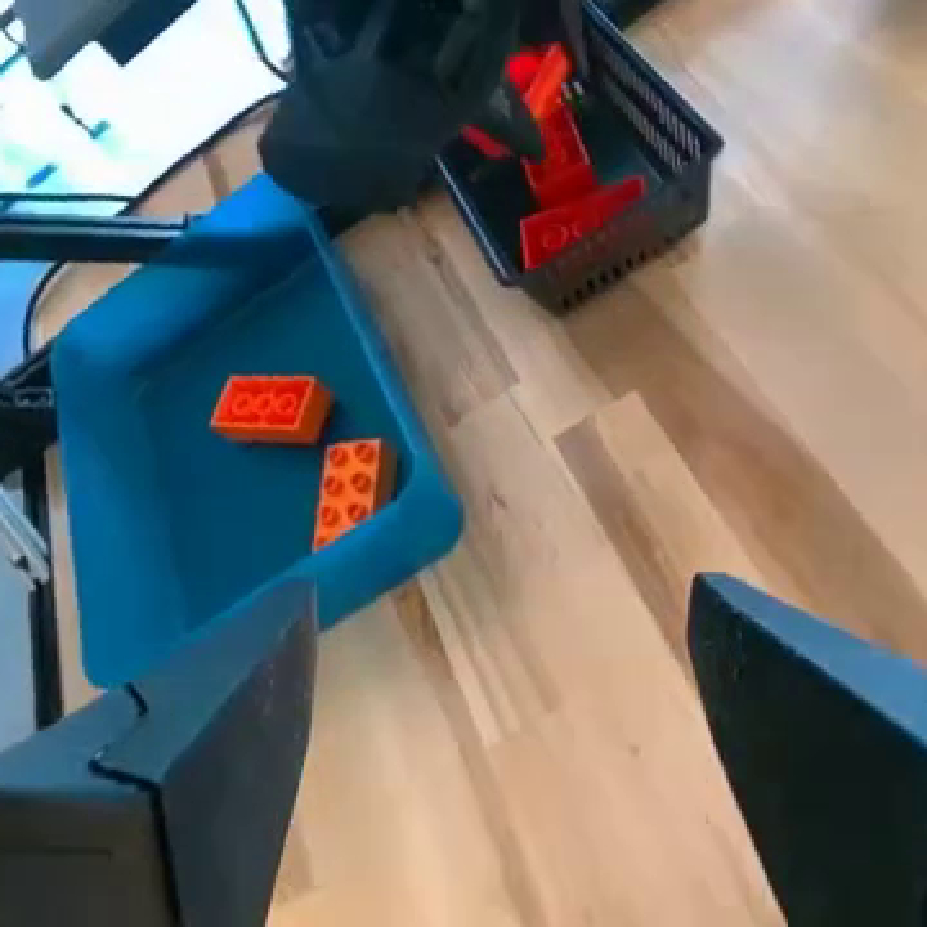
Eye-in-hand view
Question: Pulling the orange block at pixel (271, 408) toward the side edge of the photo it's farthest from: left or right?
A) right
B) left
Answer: A) right

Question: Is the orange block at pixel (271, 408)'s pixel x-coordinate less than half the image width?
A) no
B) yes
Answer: B) yes

